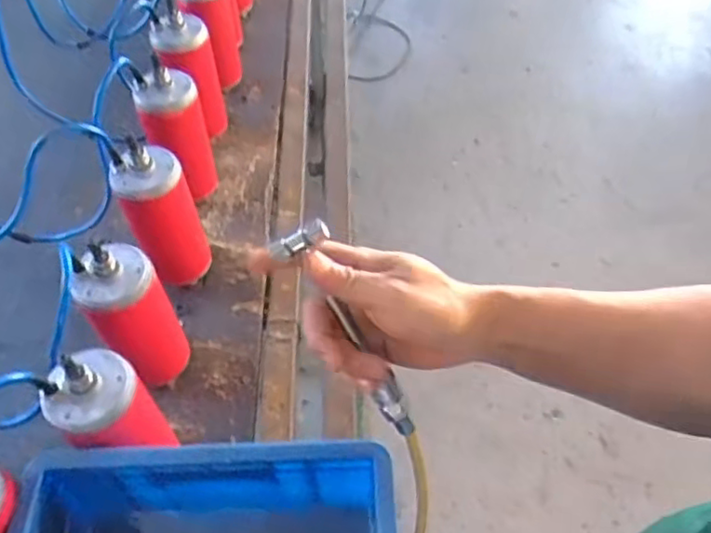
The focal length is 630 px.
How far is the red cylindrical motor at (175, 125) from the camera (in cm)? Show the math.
Edge pixels: (157, 68), (200, 200)
Actual size ≈ 18.1 cm
Size in the image = √((200 - 157)² + (200 - 68)²) = 139 px
Distance from the camera = focal length × actual size / size in the image = 630 × 18.1 / 139 = 82.0 cm
